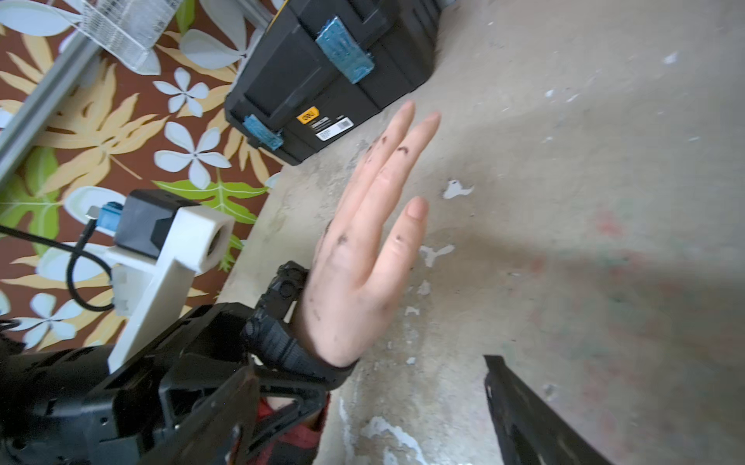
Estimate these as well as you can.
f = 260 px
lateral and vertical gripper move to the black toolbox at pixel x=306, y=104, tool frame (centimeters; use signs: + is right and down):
[-11, -7]
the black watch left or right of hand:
left
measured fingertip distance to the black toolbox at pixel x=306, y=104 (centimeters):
45
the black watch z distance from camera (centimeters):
15
